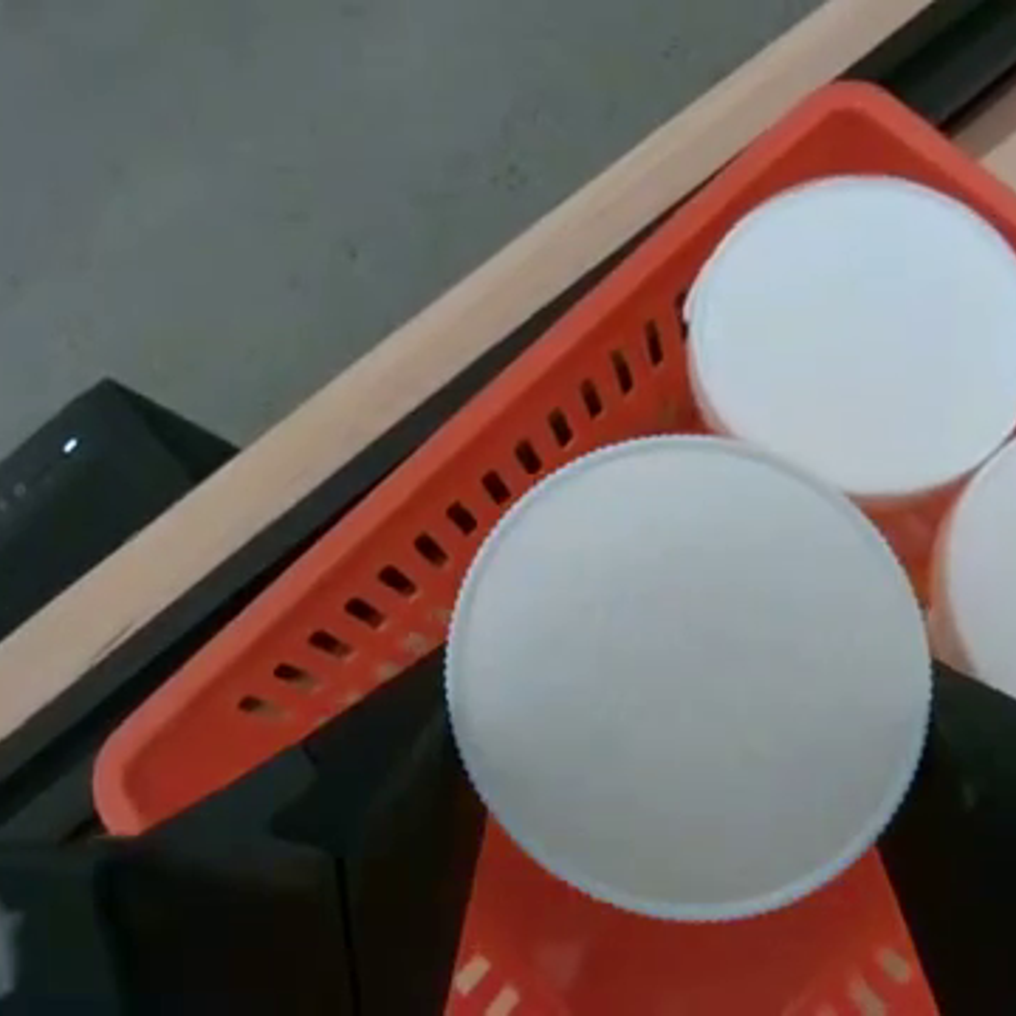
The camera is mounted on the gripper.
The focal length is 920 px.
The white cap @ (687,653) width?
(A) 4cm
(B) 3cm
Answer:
(A) 4cm
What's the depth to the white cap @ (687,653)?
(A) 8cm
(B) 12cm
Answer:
(A) 8cm
